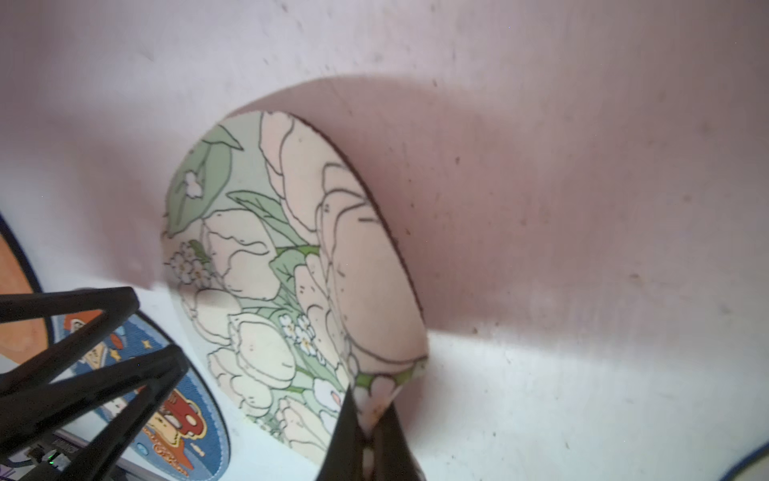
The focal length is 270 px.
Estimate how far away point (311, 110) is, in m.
0.098
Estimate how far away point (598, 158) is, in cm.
7.7
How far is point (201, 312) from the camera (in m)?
0.160
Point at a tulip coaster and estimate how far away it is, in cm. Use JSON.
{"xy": [289, 283], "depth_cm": 12.5}
